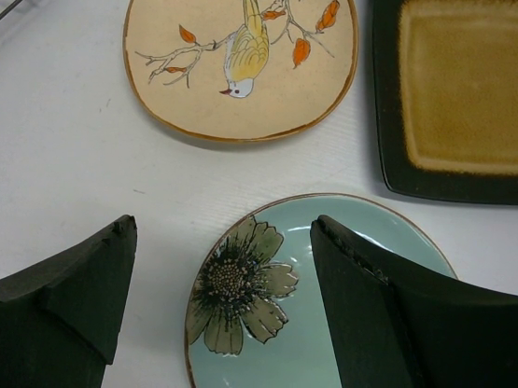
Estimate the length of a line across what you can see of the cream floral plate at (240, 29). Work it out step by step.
Actual size ≈ 19.7 cm
Opposite edges: (123, 41), (357, 41)
Apparent size = 357 - 123 = 234 px
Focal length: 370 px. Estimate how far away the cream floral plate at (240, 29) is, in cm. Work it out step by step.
Distance = focal length · actual size / apparent size = 370 · 19.7 / 234 = 31.1 cm
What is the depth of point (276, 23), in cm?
33.0
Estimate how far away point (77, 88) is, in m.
0.333
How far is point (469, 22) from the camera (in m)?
0.309
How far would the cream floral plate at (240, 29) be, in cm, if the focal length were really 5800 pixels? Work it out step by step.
Distance = focal length · actual size / apparent size = 5800 · 19.7 / 234 = 488.3 cm
